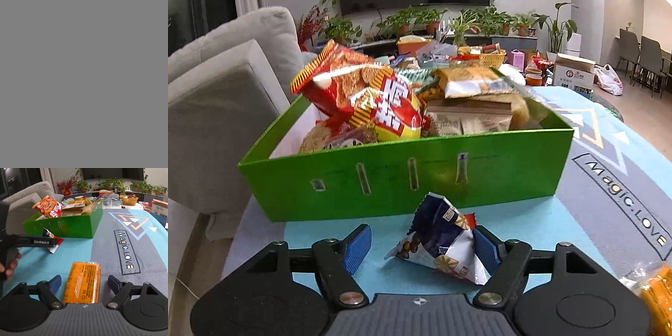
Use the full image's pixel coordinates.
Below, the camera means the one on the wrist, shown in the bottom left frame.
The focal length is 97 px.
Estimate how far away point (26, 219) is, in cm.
52.3
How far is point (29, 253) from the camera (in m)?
0.25
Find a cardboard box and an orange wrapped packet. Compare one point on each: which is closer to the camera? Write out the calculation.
Cardboard box: pixel (161, 206), depth ≈ 44.6 cm
Orange wrapped packet: pixel (83, 283), depth ≈ 11.3 cm
Compare the depths: 11.3 < 44.6
Closer to the camera: orange wrapped packet
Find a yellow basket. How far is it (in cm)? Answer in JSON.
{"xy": [129, 199], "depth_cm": 73.9}
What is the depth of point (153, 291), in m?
0.07
